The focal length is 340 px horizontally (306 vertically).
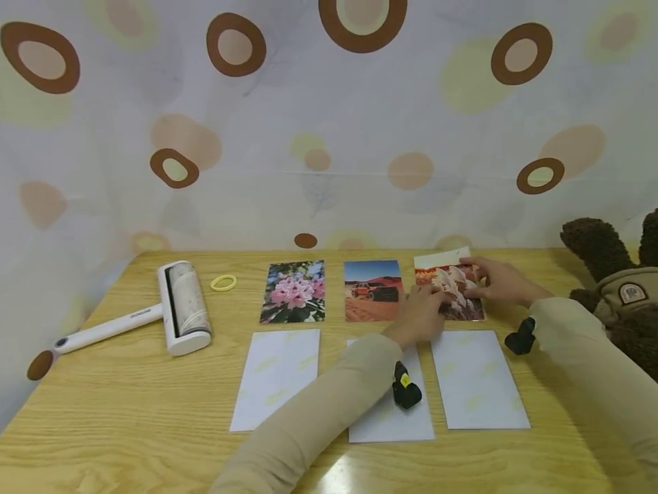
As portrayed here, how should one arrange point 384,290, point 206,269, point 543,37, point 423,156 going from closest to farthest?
point 543,37, point 423,156, point 384,290, point 206,269

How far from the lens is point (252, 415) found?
1.409 ft

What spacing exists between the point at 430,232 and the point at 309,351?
326mm

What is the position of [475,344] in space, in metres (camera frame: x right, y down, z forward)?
(0.215, 0.159, 0.478)

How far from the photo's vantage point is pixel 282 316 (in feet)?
1.824

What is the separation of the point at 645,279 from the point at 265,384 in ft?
1.834

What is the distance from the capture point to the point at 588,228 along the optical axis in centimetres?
51.5

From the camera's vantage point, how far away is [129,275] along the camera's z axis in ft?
2.157

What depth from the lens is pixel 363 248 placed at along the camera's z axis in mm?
681

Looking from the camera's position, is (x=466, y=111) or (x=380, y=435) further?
(x=466, y=111)

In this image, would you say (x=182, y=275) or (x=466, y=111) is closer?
(x=466, y=111)

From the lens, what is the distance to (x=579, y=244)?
20.58 inches

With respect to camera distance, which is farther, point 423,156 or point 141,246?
point 141,246

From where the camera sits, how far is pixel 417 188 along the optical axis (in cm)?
56.2

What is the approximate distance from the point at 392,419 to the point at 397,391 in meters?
0.041

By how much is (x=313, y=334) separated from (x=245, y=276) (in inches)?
7.63

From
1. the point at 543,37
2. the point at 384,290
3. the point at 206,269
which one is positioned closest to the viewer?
the point at 543,37

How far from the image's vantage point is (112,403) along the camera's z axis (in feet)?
1.501

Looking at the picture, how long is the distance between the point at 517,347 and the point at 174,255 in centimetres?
63.0

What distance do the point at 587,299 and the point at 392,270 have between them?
316 millimetres

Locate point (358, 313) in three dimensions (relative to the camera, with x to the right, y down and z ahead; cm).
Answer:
(4.9, 11.9, 54.9)

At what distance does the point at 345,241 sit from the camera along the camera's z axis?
66.8 centimetres

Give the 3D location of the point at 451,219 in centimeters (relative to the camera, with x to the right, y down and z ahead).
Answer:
(22.5, -5.6, 60.4)
